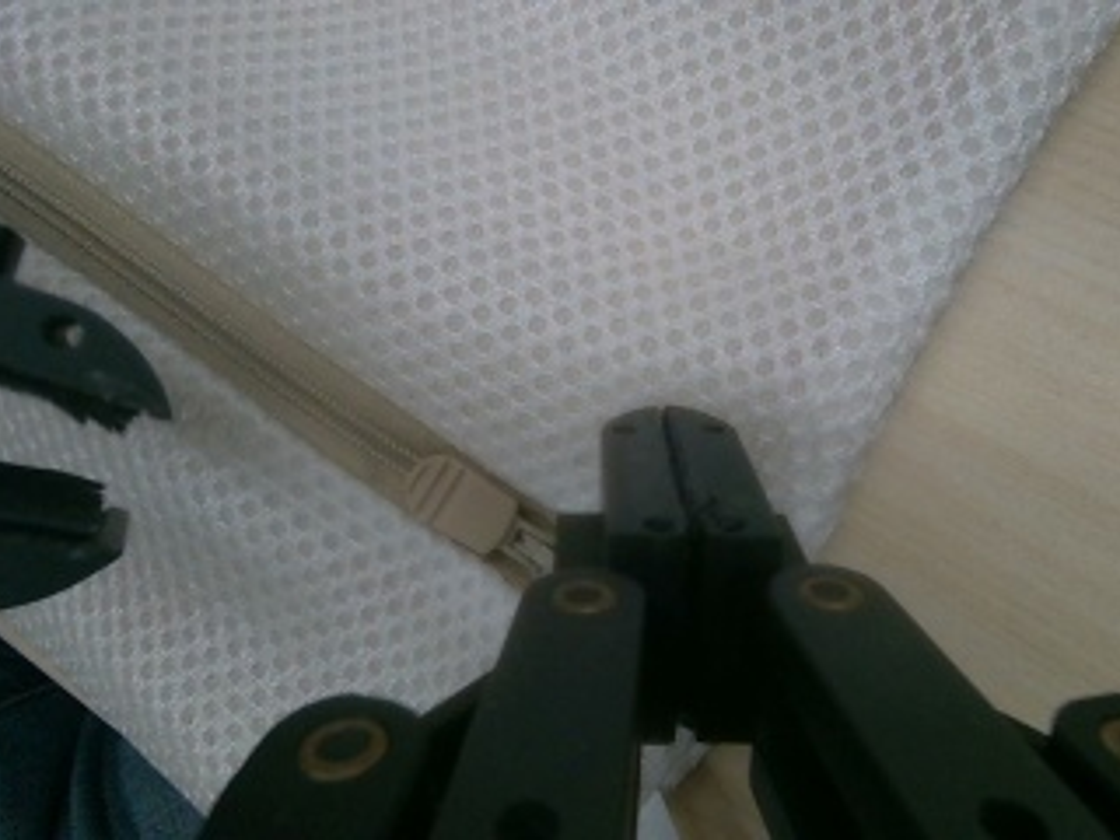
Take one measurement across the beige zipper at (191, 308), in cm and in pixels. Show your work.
Actual span ≈ 1.3 cm
Edges: (173, 334), (216, 275)
Apparent span = √((216 - 173)² + (334 - 275)²) = 73 px
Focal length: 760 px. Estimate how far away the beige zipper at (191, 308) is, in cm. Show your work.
Depth = focal length × actual span / apparent span = 760 × 1.3 / 73 = 13.5 cm
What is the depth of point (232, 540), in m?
0.127
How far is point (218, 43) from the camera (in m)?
0.132
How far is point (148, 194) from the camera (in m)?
0.134
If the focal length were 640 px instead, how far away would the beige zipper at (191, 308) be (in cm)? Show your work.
Depth = focal length × actual span / apparent span = 640 × 1.3 / 73 = 11.4 cm
